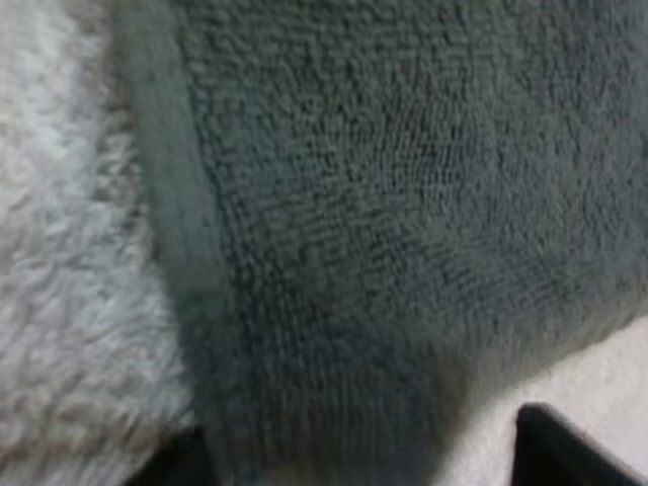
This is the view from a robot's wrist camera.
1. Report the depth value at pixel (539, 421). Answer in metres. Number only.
0.096
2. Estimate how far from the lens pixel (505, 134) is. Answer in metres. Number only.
0.131
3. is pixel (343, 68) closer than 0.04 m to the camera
No
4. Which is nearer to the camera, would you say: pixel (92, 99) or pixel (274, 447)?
pixel (92, 99)
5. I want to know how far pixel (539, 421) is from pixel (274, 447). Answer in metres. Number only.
0.046
